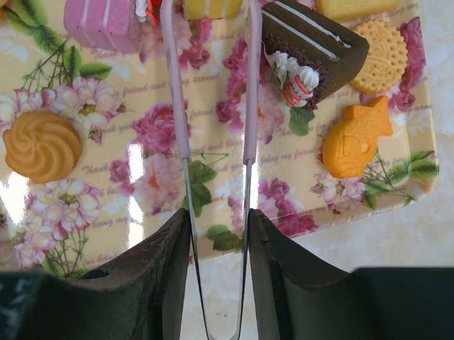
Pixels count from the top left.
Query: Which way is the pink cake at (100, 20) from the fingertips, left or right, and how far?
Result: Left: 6.0 cm
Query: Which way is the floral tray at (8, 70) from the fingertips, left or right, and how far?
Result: Left: 12.5 cm
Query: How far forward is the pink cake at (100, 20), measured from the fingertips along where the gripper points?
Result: 7.6 cm
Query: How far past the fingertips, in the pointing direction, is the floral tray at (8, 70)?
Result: 8.0 cm
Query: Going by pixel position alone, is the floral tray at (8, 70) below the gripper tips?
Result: No
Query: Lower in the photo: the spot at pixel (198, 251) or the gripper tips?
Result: The spot at pixel (198, 251)
